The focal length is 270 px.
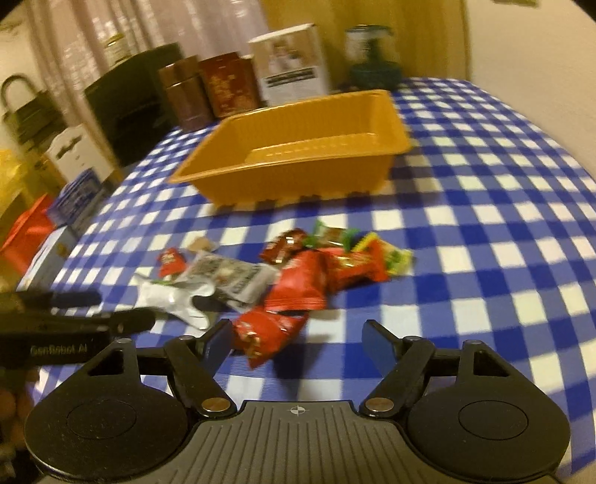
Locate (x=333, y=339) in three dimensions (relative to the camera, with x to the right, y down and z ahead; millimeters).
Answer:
(25, 58, 192)

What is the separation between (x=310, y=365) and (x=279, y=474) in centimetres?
14.9

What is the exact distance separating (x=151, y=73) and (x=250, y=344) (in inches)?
36.45

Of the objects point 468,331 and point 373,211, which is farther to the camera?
point 373,211

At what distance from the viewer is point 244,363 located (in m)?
0.20

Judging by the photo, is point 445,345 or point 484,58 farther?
point 484,58

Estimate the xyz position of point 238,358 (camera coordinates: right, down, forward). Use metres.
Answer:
(-0.044, 0.076, 0.198)

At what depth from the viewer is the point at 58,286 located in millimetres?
323

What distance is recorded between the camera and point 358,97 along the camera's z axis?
365 millimetres

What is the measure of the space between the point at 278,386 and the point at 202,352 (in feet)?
0.34

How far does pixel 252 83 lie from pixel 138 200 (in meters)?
0.38

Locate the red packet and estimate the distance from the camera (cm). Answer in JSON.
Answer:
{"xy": [272, 328], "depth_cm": 17.3}

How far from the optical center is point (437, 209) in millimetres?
255

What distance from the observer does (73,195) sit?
0.70 meters

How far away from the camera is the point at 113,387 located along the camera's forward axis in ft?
0.18

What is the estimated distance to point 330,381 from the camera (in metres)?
0.17

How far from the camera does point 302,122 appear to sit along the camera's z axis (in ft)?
1.34
